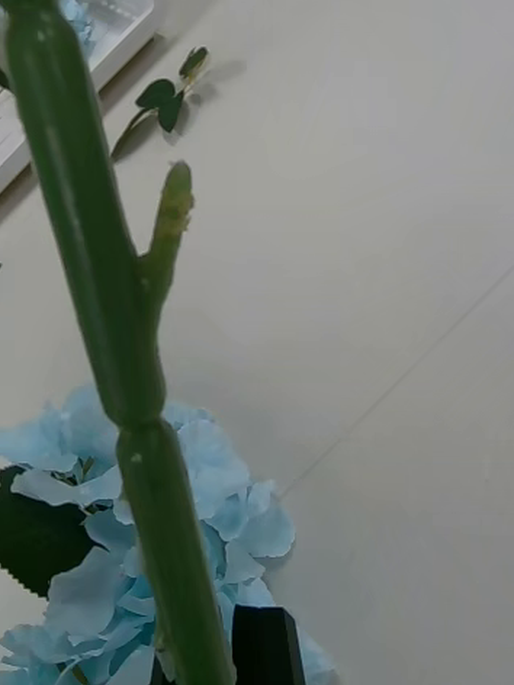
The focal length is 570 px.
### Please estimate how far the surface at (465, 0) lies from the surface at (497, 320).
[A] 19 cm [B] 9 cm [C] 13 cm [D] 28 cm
D

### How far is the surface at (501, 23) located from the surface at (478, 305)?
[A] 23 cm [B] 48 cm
A

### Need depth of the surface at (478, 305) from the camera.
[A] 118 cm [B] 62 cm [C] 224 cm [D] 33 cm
D

